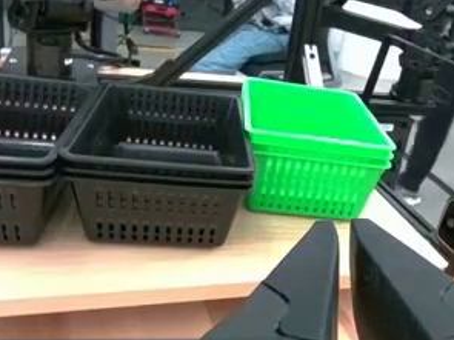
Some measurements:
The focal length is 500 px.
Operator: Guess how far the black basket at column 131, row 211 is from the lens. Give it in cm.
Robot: 32.2 centimeters
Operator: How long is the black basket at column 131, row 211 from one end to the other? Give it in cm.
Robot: 10.0 centimeters
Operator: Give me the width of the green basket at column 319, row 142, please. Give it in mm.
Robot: 105 millimeters
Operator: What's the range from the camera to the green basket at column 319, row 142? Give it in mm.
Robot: 360 millimeters
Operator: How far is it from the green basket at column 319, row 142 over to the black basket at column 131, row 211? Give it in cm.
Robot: 13.7 centimeters
